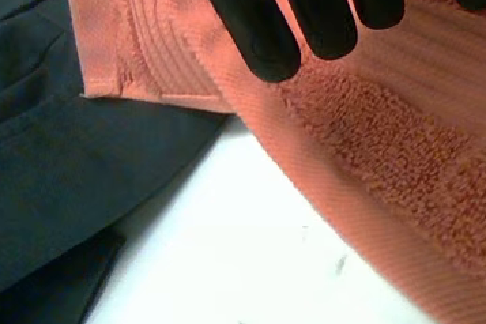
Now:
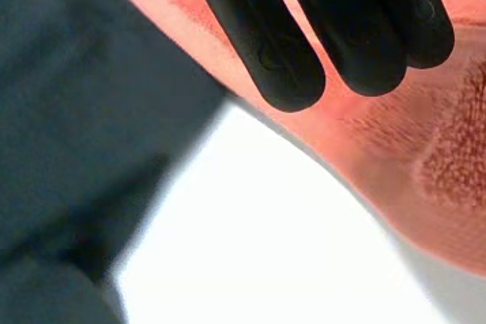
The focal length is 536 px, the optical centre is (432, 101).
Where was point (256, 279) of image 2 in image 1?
out of view
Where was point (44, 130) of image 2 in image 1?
out of view
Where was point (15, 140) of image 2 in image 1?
out of view
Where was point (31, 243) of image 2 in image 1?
out of view
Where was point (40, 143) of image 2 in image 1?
out of view
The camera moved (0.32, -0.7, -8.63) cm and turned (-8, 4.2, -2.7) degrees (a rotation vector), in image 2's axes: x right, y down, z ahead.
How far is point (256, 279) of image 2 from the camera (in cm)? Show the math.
In image 1: out of view, so can't triangulate
Estimated depth: about 23.6 cm
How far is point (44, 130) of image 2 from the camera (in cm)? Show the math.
In image 1: out of view, so can't triangulate
Estimated depth: about 26.8 cm
